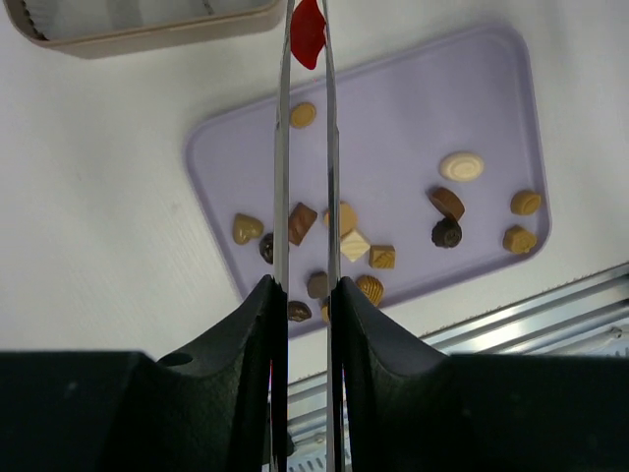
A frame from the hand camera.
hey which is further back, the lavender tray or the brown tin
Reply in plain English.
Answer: My answer is the lavender tray.
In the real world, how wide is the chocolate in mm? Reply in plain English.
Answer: I'd say 25 millimetres.
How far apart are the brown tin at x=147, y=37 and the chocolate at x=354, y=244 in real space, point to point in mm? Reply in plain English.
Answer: 231 millimetres
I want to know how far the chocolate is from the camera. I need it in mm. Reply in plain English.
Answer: 355 millimetres, roughly.
